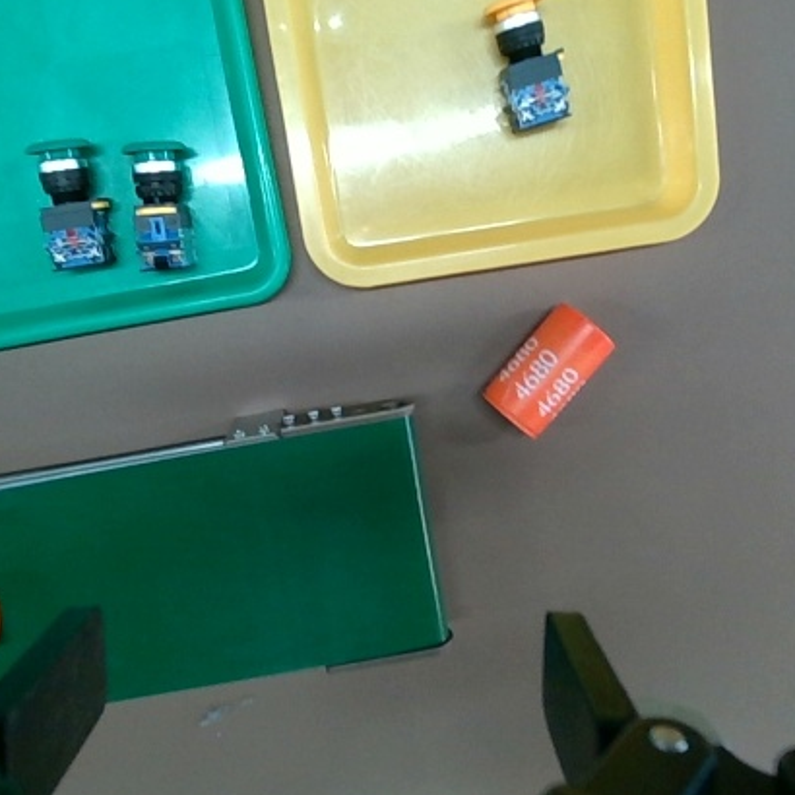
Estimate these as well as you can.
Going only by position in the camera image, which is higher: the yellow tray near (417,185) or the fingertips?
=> The yellow tray near (417,185)
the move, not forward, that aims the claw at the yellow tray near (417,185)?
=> 3.8 centimeters right, 13.4 centimeters up
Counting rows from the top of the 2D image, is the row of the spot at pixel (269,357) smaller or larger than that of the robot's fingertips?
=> Smaller
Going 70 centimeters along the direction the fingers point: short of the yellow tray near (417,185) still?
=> No
